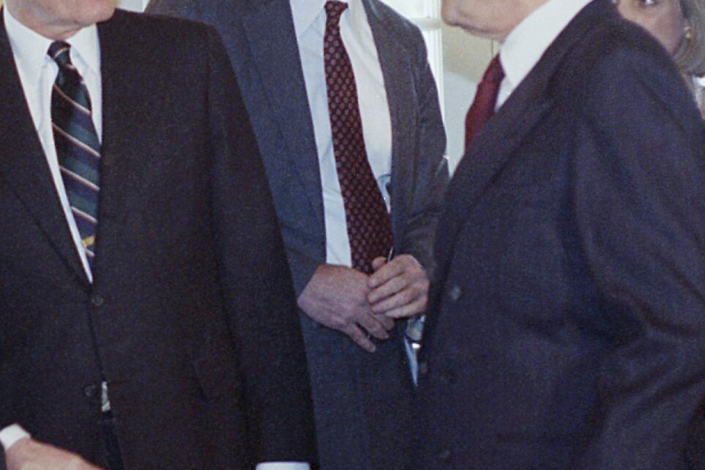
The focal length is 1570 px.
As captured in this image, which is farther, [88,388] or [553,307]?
[88,388]

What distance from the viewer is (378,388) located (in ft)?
9.41

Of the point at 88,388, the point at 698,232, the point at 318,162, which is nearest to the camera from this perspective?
the point at 698,232

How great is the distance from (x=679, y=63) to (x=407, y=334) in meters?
0.74

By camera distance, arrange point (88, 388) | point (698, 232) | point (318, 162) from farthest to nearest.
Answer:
point (318, 162), point (88, 388), point (698, 232)

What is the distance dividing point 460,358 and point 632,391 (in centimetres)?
24

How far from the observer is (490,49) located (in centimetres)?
442

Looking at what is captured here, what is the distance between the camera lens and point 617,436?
1.85 metres

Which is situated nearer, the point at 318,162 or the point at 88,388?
the point at 88,388

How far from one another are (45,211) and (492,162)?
732 mm

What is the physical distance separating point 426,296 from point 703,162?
2.94 ft

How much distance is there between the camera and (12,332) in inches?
92.2

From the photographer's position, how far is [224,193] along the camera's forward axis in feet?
8.15

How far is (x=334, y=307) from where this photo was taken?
2.77m

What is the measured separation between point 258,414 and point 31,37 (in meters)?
0.70

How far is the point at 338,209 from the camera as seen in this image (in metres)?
2.90

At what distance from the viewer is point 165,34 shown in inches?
99.2

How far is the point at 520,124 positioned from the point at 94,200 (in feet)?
2.46

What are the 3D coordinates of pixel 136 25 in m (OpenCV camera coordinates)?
(-0.35, -0.34, 2.52)

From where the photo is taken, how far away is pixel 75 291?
2342 mm

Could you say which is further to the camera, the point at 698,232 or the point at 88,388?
the point at 88,388

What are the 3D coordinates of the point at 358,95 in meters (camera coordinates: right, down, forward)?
(0.01, -0.26, 2.96)

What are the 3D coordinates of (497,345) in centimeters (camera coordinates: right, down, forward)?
(18, 13, 196)
